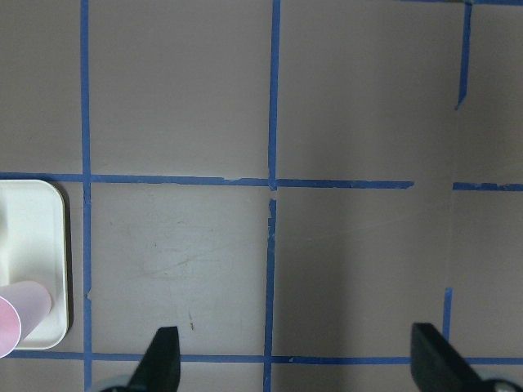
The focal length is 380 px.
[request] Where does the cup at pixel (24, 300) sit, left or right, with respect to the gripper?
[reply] left
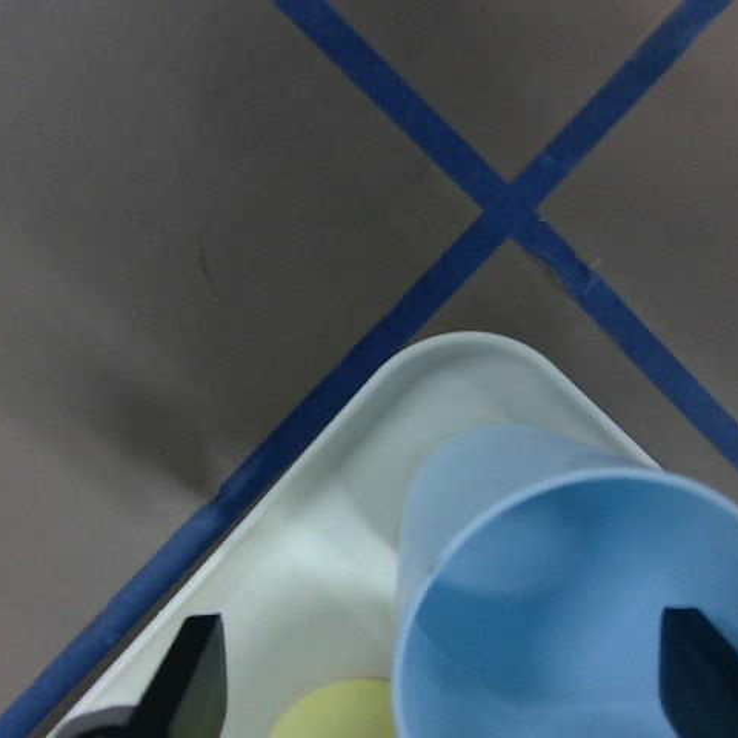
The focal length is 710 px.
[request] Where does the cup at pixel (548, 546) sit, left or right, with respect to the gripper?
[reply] right
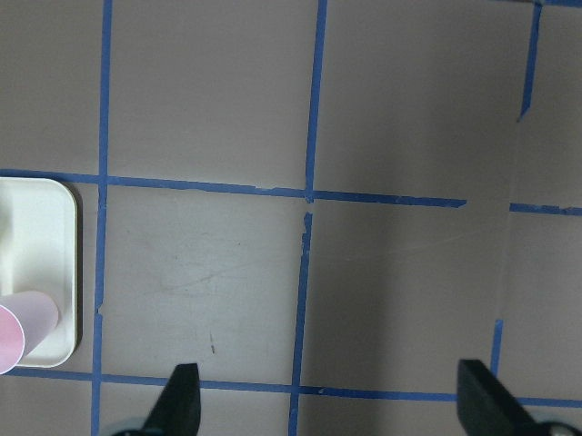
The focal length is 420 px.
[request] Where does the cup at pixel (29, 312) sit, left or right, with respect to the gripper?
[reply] left
